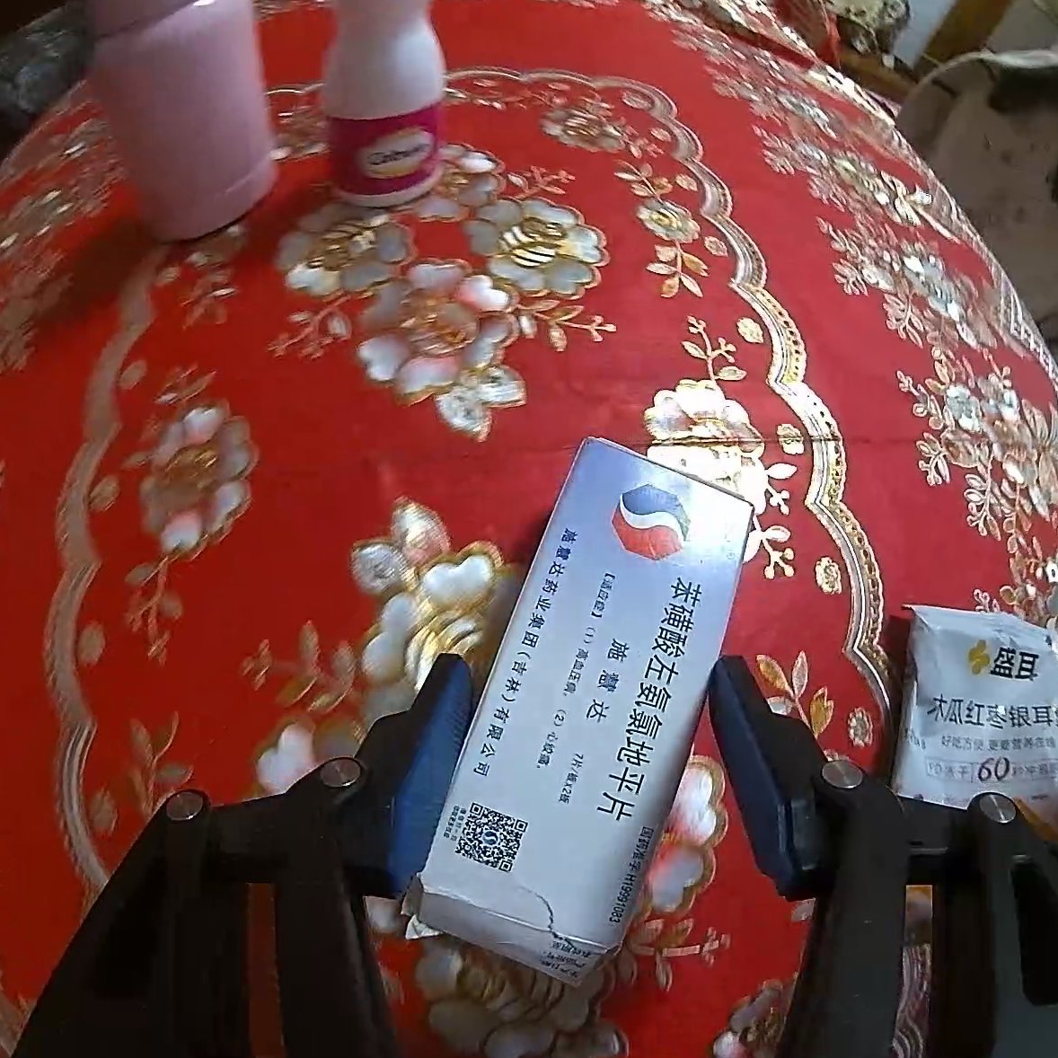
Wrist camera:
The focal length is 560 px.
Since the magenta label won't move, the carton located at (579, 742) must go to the left in the image to meet it.
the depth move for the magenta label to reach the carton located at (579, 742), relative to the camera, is closer
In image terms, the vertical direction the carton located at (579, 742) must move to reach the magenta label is up.
